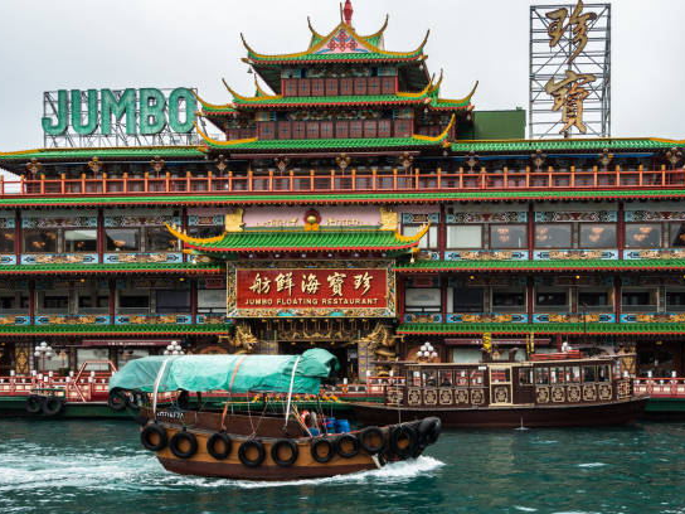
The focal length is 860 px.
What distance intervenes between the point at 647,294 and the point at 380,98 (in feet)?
57.8

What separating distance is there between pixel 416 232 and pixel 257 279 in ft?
28.5

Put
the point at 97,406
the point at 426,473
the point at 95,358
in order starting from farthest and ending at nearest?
the point at 95,358 > the point at 97,406 > the point at 426,473

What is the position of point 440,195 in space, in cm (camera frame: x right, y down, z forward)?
(501, -314, 4436)

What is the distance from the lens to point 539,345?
4412cm

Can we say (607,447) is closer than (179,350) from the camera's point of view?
Yes

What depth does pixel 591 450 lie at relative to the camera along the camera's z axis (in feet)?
100

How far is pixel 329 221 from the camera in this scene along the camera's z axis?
45.7m

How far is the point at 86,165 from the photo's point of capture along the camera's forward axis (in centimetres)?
5057

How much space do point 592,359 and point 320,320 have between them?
46.6 feet

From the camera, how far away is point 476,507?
2357cm

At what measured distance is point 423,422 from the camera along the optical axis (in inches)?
1074

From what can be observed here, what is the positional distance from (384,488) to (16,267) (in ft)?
90.6

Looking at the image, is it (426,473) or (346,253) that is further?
(346,253)

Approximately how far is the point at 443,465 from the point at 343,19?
99.6 ft

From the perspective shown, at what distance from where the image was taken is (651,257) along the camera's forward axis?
144ft

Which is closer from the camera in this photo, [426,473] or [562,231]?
[426,473]

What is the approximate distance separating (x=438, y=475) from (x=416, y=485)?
1.37m

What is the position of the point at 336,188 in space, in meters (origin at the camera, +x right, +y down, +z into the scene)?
(-0.31, -3.76, 47.19)

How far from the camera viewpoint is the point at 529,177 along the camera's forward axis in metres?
46.0

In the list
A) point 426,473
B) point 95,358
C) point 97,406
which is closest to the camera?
point 426,473

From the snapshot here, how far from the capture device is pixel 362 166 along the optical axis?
48.9 m

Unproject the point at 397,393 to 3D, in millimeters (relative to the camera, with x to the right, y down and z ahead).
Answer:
(2268, 5659, 35756)
